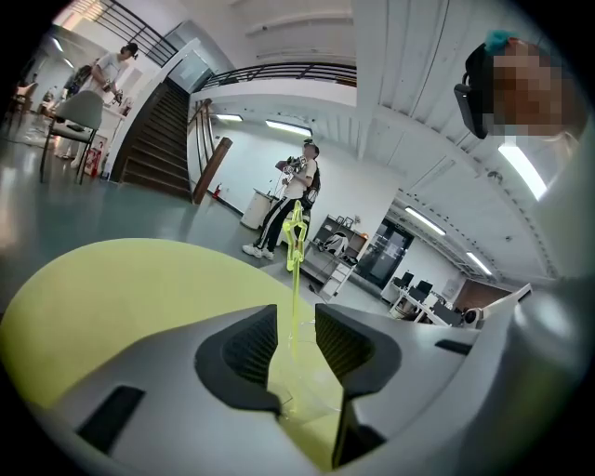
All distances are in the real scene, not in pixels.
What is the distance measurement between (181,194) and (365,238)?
327.1 cm

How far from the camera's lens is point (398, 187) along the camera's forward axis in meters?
2.279

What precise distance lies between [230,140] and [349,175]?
227.9 centimetres

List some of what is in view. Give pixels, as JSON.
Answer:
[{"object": "stick", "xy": [294, 271]}]

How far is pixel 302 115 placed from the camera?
230.1 cm

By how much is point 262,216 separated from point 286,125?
75.39 inches

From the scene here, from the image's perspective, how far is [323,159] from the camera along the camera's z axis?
2.697 metres

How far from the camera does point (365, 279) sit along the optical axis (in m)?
3.868

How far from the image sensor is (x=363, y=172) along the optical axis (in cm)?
246.4

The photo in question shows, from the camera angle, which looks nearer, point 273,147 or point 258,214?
point 258,214

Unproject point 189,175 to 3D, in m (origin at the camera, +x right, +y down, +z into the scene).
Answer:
(-1.940, -1.119, 2.085)

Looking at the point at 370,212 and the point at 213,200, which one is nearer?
the point at 370,212

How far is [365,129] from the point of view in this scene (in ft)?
5.314

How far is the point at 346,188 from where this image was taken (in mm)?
2550

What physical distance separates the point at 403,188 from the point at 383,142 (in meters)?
1.307

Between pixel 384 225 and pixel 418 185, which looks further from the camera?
pixel 384 225

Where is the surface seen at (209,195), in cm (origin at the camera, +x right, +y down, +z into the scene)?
(-225.7, -107.1, 328.9)

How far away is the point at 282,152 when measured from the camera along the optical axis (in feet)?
9.812
